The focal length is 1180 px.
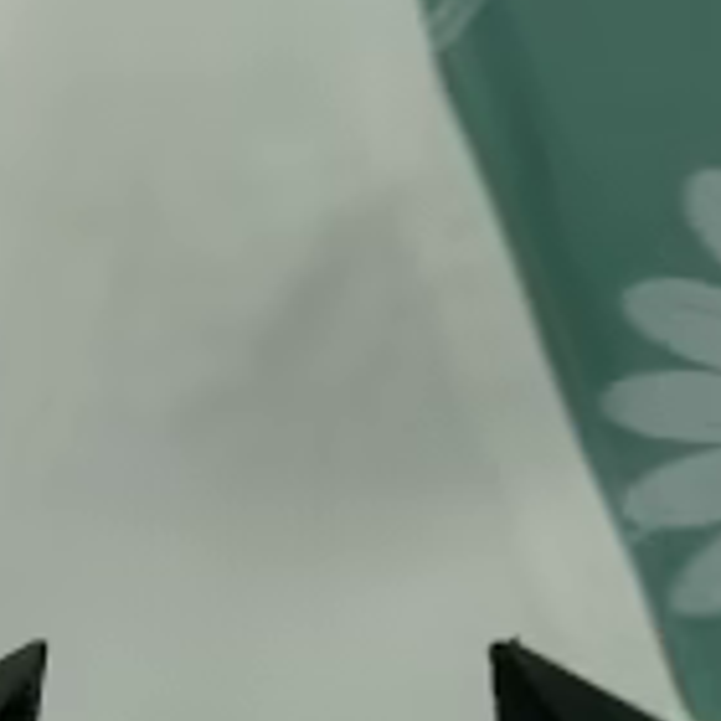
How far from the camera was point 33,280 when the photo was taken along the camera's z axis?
0.331m

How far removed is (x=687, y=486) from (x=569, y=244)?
0.056 meters

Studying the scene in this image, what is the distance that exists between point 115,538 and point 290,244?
99 millimetres

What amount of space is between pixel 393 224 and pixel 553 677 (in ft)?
0.414

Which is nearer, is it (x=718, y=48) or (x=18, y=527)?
(x=718, y=48)

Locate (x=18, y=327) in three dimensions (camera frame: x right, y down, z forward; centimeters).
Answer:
(-9.9, -1.0, 33.6)

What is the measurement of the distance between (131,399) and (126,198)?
54mm

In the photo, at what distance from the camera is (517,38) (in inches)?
10.08

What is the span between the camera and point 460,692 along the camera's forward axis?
0.904 ft

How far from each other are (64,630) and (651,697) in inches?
6.67

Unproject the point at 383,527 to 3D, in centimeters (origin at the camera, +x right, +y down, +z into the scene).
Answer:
(0.6, 4.0, 28.1)

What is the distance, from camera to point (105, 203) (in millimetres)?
316

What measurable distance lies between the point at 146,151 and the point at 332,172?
0.057m

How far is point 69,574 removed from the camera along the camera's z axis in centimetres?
33.3

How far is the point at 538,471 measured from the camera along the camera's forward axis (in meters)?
0.261

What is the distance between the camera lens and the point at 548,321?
25.9 centimetres

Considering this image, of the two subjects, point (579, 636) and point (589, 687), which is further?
point (579, 636)

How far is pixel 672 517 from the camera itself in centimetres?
25.0

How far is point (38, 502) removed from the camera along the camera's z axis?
337 mm

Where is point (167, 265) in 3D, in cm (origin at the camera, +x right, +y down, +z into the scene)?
(-5.0, -2.5, 30.7)
